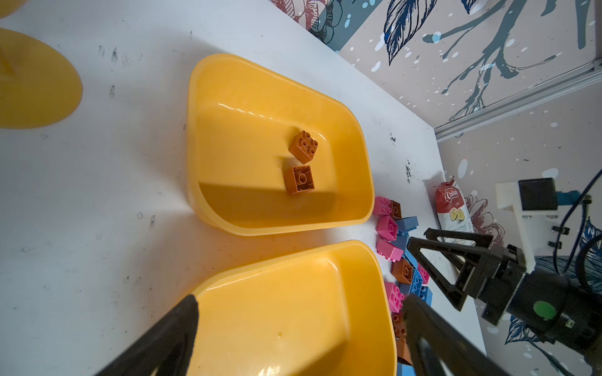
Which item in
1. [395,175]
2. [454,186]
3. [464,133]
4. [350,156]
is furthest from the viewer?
[464,133]

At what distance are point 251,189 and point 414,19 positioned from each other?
47.7cm

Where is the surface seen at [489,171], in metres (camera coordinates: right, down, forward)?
(0.622, -0.036, 0.690)

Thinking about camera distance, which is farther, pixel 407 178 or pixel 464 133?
pixel 464 133

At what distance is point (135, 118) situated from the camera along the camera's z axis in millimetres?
198

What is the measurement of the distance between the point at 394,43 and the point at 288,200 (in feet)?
1.456

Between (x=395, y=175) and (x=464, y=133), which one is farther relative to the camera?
(x=464, y=133)

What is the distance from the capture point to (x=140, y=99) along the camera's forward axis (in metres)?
0.205

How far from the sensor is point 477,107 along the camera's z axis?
0.702m

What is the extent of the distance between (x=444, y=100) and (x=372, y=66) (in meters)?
0.307

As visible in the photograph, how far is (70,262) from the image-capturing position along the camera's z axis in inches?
5.97

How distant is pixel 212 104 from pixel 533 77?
85.0 centimetres

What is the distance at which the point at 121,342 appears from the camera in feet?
0.518

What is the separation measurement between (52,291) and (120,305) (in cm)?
4.1

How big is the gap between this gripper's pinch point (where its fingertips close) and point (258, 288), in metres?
0.151

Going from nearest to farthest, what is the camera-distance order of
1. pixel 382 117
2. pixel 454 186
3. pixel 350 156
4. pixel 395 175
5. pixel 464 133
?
pixel 350 156 < pixel 395 175 < pixel 382 117 < pixel 454 186 < pixel 464 133

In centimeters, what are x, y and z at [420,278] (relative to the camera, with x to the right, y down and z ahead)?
(23.9, 17.4, 41.5)

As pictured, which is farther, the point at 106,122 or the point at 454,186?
the point at 454,186

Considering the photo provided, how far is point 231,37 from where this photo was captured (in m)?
0.294

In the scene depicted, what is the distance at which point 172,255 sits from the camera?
0.190 m

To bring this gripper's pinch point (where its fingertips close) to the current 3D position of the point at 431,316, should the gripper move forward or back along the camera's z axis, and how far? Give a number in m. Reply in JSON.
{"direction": "back", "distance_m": 0.018}

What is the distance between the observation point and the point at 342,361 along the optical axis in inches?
10.65

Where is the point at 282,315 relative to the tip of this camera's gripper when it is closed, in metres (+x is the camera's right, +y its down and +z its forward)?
(-0.020, 0.088, 0.142)

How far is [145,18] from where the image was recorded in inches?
8.91

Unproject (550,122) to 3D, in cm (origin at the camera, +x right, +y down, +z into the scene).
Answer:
(71.3, -16.3, 59.9)

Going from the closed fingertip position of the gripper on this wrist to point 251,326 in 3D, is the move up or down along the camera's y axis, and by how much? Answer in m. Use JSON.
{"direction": "down", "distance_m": 0.085}

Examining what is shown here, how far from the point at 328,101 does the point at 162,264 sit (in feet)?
0.845
